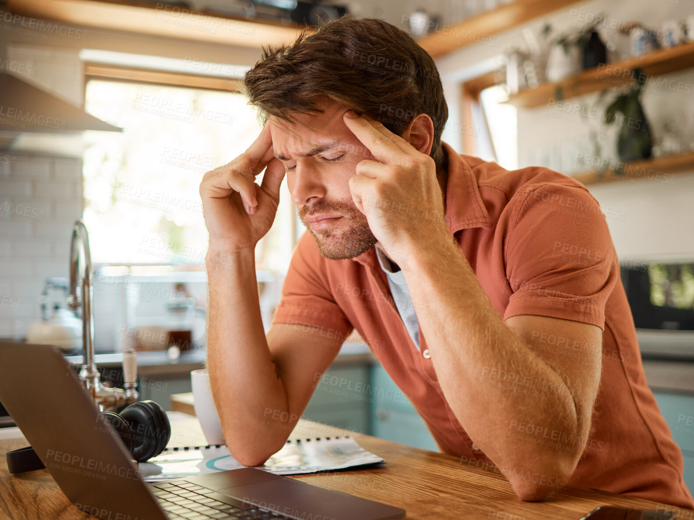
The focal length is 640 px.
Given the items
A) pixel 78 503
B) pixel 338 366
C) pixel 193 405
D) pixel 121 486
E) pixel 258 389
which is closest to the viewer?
pixel 121 486

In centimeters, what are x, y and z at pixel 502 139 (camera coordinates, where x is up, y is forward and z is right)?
(77, 408, 99)

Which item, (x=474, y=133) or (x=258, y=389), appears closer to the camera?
(x=258, y=389)

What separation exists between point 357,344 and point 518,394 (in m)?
2.76

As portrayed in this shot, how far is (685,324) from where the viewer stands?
2.50 meters

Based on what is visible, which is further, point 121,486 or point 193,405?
point 193,405

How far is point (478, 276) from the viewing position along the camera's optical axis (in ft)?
3.76

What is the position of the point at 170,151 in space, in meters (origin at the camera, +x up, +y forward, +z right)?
(0.66, 3.91, -1.08)

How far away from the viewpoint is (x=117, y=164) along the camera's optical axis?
382cm

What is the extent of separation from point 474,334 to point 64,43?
3585mm

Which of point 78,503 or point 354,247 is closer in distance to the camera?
point 78,503

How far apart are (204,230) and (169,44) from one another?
114 cm

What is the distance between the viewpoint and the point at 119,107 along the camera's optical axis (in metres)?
3.85

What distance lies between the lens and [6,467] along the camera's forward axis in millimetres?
992

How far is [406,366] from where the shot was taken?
129 cm

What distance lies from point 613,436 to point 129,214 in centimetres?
333

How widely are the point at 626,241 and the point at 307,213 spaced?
7.84ft

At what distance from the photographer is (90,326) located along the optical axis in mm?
1290

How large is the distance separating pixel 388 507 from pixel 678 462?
67 centimetres

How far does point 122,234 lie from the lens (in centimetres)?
381

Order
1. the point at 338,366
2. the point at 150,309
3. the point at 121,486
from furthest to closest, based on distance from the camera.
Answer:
the point at 150,309
the point at 338,366
the point at 121,486

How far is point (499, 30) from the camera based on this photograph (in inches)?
143

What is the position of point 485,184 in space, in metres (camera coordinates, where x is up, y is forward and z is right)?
(0.14, 1.18, 0.26)
